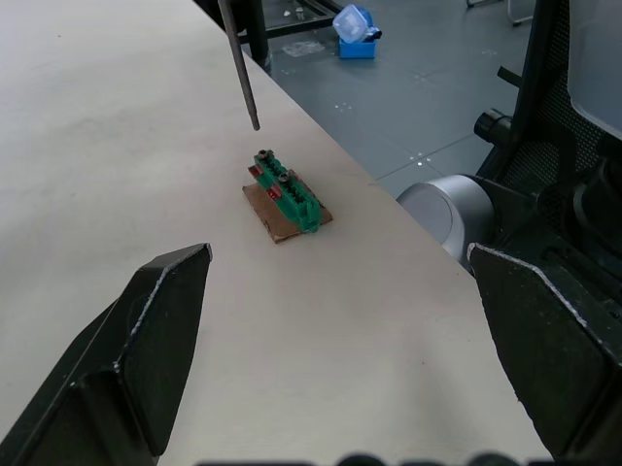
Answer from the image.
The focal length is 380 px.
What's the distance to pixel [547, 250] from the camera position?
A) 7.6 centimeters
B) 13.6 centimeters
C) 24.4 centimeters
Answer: C) 24.4 centimeters
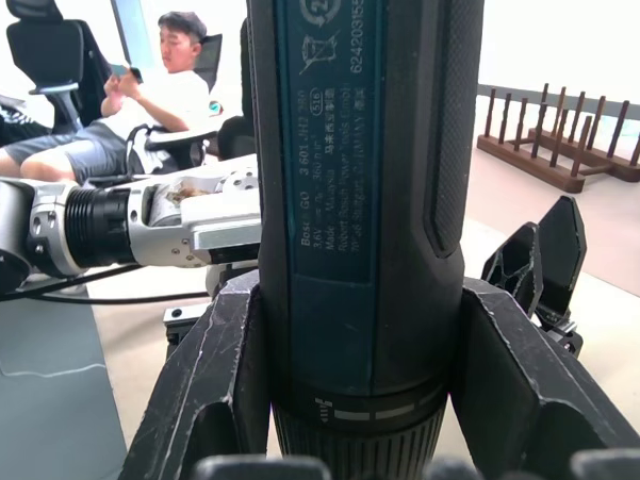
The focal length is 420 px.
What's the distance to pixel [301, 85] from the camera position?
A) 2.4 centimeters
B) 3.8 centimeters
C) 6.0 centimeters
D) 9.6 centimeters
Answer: C) 6.0 centimeters
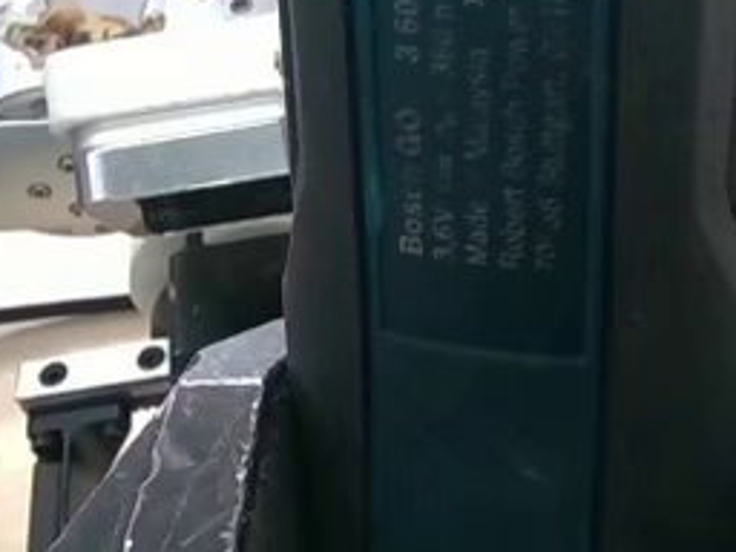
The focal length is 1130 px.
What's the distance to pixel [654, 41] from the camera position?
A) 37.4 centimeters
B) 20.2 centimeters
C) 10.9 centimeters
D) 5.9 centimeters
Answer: D) 5.9 centimeters
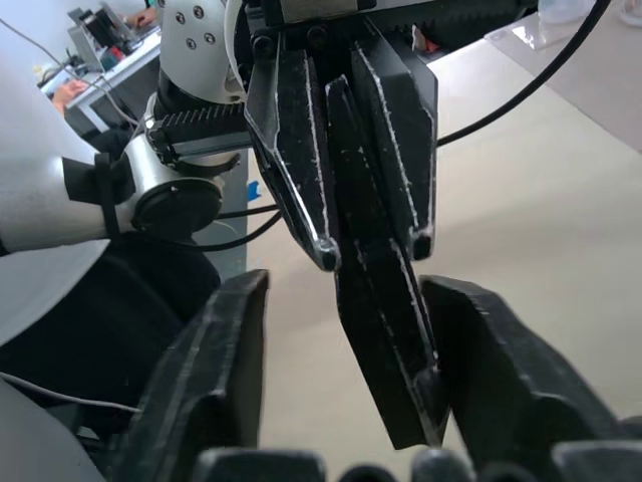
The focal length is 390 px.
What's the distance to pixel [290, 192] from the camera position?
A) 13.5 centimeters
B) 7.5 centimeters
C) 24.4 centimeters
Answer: B) 7.5 centimeters
